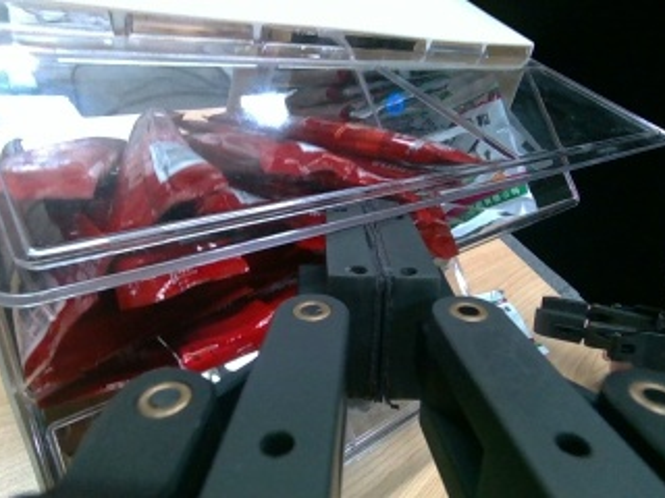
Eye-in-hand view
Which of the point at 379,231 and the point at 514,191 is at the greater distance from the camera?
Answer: point at 514,191
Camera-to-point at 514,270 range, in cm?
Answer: 53.7
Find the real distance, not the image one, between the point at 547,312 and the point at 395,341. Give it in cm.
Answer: 36.4
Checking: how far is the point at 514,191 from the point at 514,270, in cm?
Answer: 32.3
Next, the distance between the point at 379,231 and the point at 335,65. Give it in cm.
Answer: 9.8
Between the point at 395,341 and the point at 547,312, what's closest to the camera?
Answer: point at 395,341
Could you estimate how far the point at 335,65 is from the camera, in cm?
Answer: 17.8
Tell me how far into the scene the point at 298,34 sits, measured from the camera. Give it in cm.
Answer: 16.5
